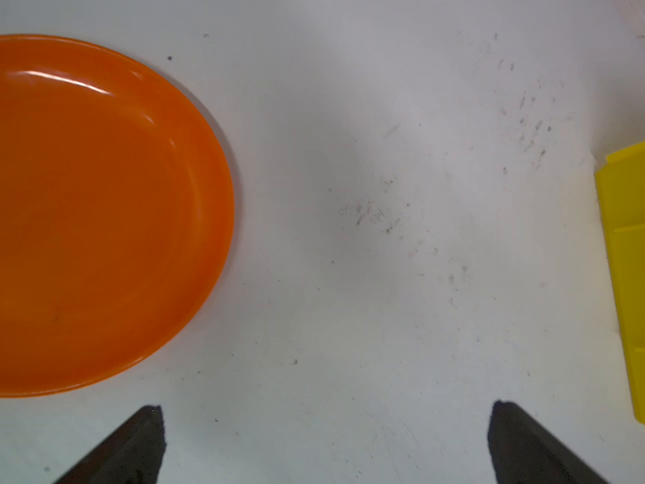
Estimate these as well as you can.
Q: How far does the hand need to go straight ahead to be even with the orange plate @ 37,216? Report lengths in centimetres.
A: about 7.7 cm
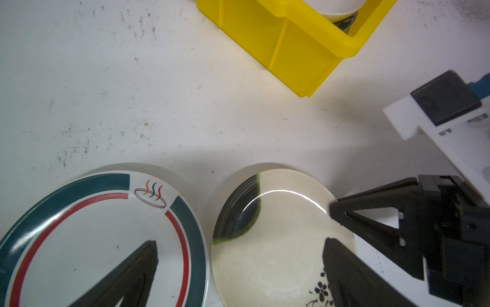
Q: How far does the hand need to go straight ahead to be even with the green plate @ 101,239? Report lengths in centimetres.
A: about 5.3 cm
